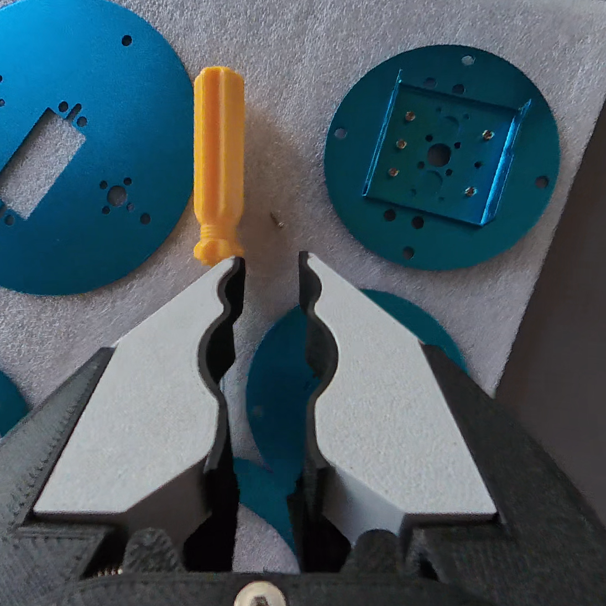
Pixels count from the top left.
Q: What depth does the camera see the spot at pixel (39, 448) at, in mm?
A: about 71 millimetres
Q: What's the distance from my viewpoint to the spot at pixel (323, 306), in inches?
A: about 4.2 inches
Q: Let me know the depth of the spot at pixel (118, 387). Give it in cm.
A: about 8.3 centimetres
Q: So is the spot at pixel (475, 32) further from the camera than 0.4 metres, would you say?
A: nope
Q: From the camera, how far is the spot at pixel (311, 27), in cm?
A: about 16.8 centimetres
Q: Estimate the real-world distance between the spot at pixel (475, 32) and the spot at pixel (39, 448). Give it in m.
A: about 0.186 metres
